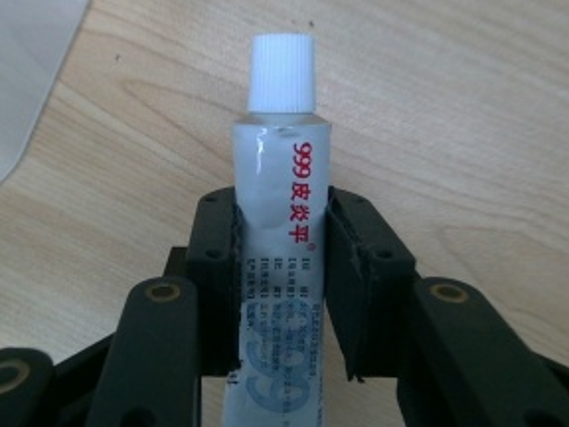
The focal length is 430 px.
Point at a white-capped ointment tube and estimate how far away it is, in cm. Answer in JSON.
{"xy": [281, 167], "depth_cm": 8.7}
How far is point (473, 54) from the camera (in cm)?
13.0
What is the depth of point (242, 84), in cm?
13.6
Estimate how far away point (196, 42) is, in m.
0.135
